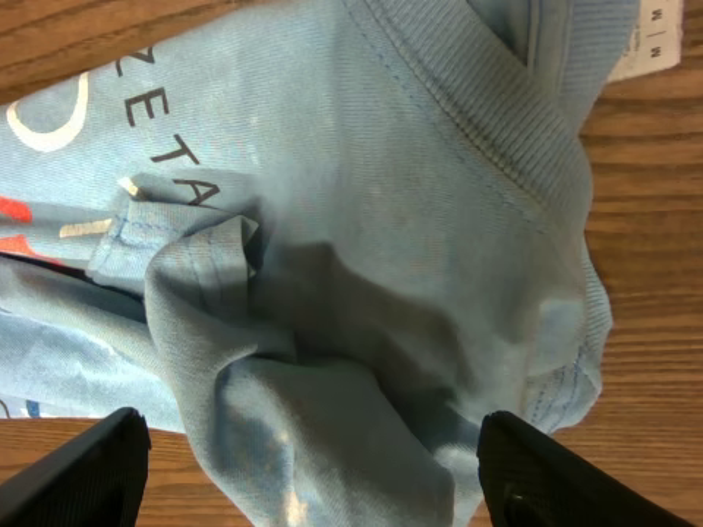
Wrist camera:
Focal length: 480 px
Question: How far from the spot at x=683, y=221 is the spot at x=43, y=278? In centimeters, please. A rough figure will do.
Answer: ~20 cm

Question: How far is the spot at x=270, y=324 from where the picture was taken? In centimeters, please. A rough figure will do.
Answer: ~16 cm

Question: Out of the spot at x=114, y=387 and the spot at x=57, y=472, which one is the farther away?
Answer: The spot at x=114, y=387

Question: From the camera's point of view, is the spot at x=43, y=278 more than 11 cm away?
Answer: Yep

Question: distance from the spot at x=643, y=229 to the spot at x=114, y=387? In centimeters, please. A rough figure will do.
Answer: ~20 cm

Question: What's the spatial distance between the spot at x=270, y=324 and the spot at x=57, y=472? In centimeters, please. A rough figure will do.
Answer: ~10 cm

